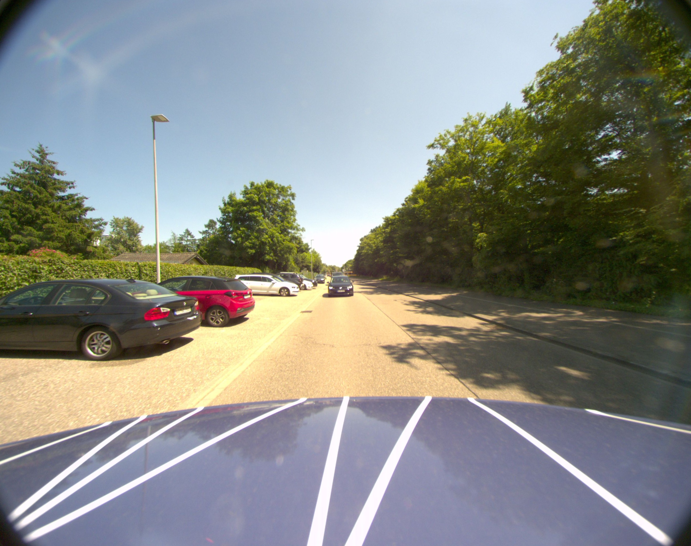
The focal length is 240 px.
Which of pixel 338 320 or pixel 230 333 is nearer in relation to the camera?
pixel 230 333

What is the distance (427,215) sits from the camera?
23.4 metres

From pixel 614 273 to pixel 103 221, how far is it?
117ft

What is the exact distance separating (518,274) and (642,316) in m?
7.50

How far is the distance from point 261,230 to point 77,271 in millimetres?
23785

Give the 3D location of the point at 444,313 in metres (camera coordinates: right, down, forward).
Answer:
(3.84, 1.46, 9.49)

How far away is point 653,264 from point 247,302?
46.6 feet

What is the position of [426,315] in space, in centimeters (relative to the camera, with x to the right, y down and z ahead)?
(293, 145, 891)

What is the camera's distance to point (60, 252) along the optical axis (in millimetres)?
17967

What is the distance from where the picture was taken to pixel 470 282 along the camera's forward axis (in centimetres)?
1837

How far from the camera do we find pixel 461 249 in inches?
896

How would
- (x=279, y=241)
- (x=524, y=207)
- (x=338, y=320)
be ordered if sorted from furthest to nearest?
(x=279, y=241) > (x=524, y=207) > (x=338, y=320)

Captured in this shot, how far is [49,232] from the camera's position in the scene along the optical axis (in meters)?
18.6

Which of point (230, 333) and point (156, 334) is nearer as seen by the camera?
point (156, 334)

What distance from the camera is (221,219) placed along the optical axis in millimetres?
34419

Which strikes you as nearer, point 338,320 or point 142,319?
point 142,319

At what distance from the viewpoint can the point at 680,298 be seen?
22.8ft

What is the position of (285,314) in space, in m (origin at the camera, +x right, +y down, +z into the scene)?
(-2.63, 1.65, 10.30)

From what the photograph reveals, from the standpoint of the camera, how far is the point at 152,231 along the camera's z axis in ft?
33.9

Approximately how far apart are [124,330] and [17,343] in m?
1.84

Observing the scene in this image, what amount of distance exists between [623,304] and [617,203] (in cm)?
402

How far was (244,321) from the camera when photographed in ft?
28.5

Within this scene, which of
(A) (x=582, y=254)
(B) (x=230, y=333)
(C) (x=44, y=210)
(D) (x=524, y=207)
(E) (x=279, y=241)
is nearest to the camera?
(B) (x=230, y=333)
